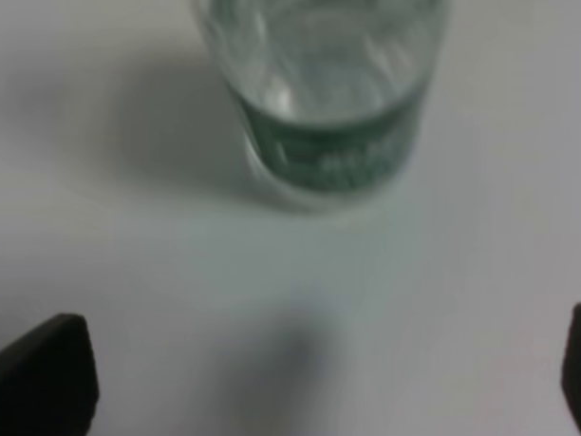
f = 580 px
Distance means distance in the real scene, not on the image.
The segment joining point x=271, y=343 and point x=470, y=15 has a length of 0.138 m.
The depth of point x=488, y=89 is 0.206 m.
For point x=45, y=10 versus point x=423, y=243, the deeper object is point x=45, y=10.
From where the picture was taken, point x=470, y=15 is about 0.214 m away.
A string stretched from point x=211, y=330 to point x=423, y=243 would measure 0.076 m.
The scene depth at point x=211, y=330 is 0.188 m.
